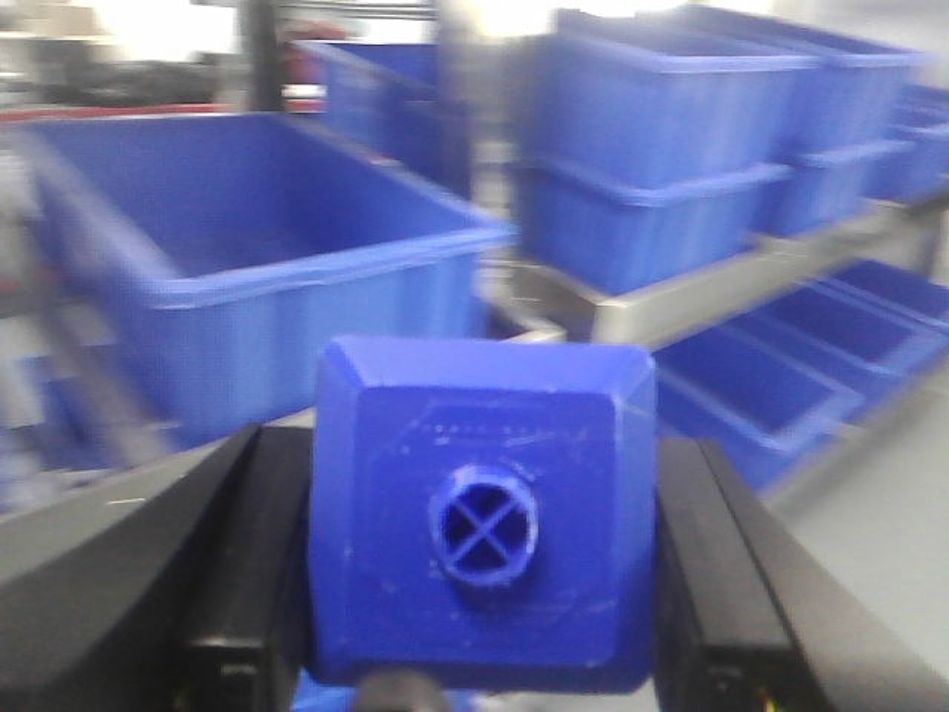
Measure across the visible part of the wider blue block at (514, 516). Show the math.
Real size ≈ 4.5 cm
Edge pixels: (310, 509), (655, 521)
Apparent size = sqrt((655 - 310)^2 + (521 - 509)^2) = 345 px
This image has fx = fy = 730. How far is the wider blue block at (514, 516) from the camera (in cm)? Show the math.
Depth = focal length * real size / apparent size = 730 * 4.5 / 345 = 9.5 cm
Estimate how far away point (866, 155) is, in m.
1.316
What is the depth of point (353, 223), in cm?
101.1
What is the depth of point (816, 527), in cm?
172.5
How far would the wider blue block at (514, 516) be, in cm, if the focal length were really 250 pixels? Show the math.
Depth = focal length * real size / apparent size = 250 * 4.5 / 345 = 3.3 cm
